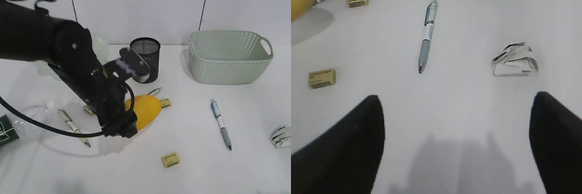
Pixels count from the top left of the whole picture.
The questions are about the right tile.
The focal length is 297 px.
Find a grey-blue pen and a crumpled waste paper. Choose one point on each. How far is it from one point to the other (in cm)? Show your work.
Grey-blue pen: at (426, 36), depth ~ 42.9 cm
Crumpled waste paper: at (516, 60), depth ~ 40.4 cm
Gap in the image plane ~ 12.9 cm
Depth gap = 42.9 - 40.4 = 2.5 cm
Total distance = sqrt(gap in the image plane**2 + depth gap**2) = sqrt(12.9**2 + 2.5**2) = 13.1 cm
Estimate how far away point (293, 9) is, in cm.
36.9
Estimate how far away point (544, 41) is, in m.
0.428
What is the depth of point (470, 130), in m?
0.349
